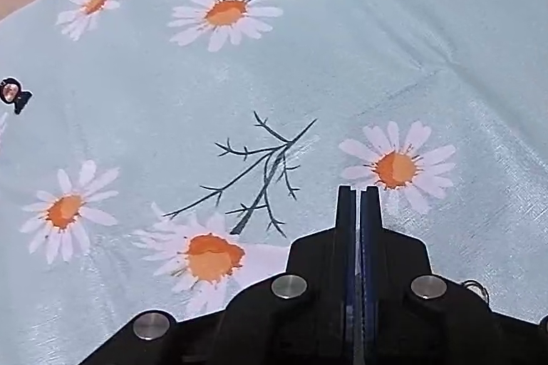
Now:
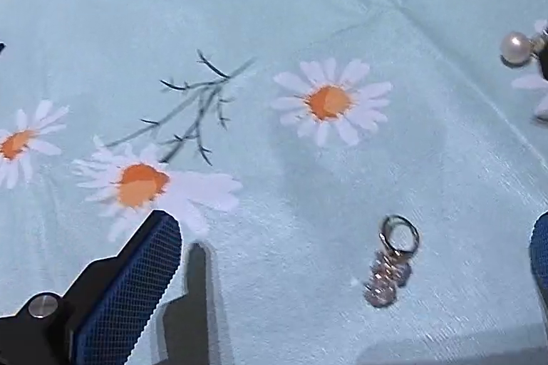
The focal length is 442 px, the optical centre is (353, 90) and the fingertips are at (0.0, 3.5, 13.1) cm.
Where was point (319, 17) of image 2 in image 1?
[373, 75]
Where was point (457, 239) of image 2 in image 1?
[524, 298]
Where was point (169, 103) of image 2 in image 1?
[229, 168]
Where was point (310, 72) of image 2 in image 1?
[373, 138]
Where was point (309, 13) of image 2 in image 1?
[362, 70]
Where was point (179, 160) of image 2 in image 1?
[251, 231]
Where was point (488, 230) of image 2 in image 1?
out of view
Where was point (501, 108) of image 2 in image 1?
out of view
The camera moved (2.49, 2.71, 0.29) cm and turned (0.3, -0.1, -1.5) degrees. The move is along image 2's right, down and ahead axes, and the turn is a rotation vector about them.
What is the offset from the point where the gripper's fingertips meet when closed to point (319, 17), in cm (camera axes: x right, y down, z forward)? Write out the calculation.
In image 1: (373, 75)
Lens distortion: small
With the camera's turn undone = (373, 75) rotated by (-0.3, 0.1, 1.5) degrees = (374, 78)
Shift in y = 78 - 17 = 61 px
Pixels from centre = 78 - 90 = -12 px
Depth = (focal length · move down - pixels from centre · move ahead) / shift = (442 · 2.71 - (-12) · 0.29) / 61 = (1197.82 - (-3.48)) / 61 = 1201.3 / 61 = 19.7 cm
Right of the camera = (x - centre x) · depth / focal length = (319 - 353) · 19.7 / 442 = -1.5 cm
Down from the camera = (y - centre y) · depth / focal length = (17 - 90) · 19.7 / 442 = -3.3 cm
From the fingertips = (right, down, depth) - fingertips = (-1.5, -3.3, 19.7) - (0.0, 3.5, 13.1) = (-1.5, -6.8, 6.6) cm
Is that point where the fingertips would close? no
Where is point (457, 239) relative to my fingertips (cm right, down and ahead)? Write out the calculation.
In image 1: (524, 298)
Lens distortion: too large to triangulate
Depth by eye ≈ 12.7 cm
Right of the camera ≈ 3.2 cm
Down from the camera ≈ 4.5 cm
From the fingertips = (right, down, depth) - fingertips = (3.2, 4.5, 12.7) - (0.0, 3.5, 13.1) = (3.2, 1.0, -0.4) cm
Is that point where the fingertips would close? maybe
